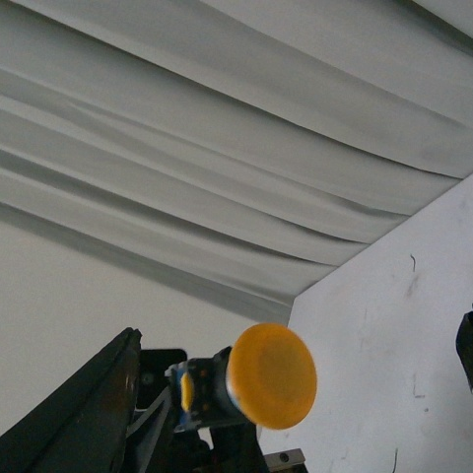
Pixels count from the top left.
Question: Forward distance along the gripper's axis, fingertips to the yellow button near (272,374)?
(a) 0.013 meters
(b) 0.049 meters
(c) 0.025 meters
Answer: c

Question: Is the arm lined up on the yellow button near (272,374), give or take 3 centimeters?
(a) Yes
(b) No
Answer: b

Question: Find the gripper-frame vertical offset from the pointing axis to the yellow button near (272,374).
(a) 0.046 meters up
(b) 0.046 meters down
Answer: b

